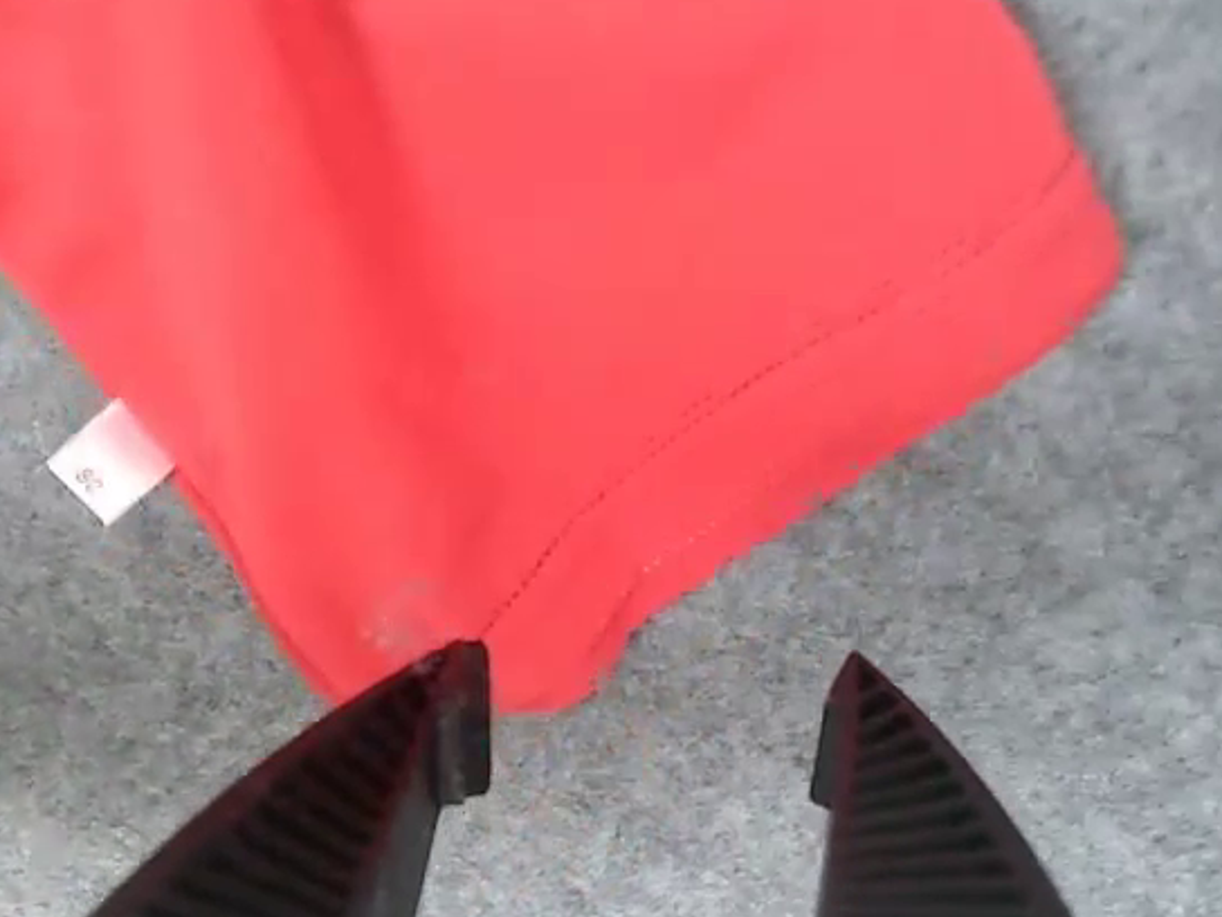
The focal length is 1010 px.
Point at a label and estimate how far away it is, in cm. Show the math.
Pixel: (106, 464)
Opposite edges: (80, 431), (140, 500)
Size in pixels = √((140 - 80)² + (500 - 431)²) = 91 px
Actual size ≈ 1.6 cm
Distance from the camera = focal length · actual size / size in pixels = 1010 · 1.6 / 91 = 17.8 cm
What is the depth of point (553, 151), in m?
0.160
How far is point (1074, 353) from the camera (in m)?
0.179
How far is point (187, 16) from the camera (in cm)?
15.3
